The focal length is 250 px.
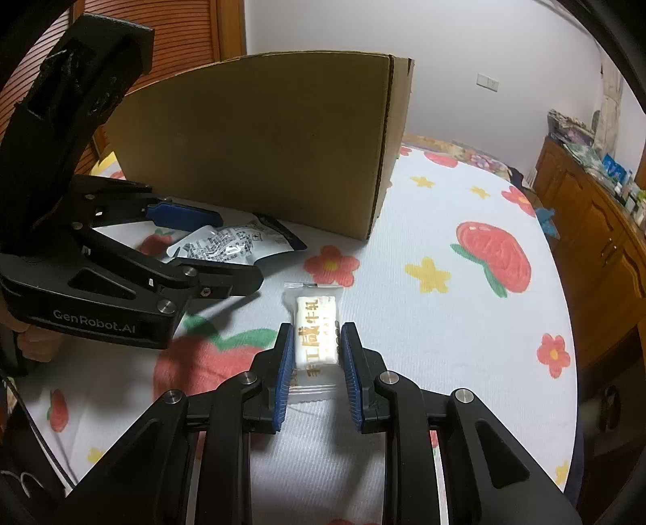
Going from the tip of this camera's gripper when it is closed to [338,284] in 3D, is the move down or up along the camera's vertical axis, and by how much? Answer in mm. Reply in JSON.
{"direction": "up", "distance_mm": 26}

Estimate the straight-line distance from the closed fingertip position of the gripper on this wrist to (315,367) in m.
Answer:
0.026

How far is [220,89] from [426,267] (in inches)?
6.98

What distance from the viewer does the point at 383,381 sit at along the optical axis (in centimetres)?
7.3

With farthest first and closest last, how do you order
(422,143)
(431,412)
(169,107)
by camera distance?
(422,143) → (169,107) → (431,412)

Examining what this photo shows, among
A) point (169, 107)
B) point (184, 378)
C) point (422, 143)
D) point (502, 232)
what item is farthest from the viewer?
point (422, 143)

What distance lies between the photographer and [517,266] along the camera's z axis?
157 mm

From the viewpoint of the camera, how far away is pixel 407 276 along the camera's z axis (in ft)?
0.506

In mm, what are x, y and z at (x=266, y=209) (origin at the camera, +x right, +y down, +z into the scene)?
(-39, -45, 187)

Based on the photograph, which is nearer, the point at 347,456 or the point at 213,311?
the point at 347,456

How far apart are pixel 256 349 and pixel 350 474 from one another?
0.081 meters

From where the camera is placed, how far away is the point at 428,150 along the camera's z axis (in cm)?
96.9

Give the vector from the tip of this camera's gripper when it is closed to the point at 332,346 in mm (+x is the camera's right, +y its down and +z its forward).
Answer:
(6, -1, -20)

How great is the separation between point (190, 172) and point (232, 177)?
4.8 cm

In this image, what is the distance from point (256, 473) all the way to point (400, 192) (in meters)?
0.238

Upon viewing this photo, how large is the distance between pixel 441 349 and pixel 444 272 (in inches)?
2.28

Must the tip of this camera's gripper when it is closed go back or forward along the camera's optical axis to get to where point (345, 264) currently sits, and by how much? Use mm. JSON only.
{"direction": "forward", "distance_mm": 32}

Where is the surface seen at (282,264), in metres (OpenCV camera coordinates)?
(-0.022, -0.002, 0.162)

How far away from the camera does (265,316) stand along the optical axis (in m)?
0.138

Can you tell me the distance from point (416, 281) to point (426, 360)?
0.174 feet

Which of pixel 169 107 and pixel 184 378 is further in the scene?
pixel 169 107

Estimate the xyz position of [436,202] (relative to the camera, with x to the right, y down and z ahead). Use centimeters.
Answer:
(11.3, -6.2, 20.9)

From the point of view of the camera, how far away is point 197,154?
164 millimetres

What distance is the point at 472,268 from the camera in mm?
157

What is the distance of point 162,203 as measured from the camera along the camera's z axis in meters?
0.143

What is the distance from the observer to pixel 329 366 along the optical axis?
0.342 ft

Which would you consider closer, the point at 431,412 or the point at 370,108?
the point at 431,412
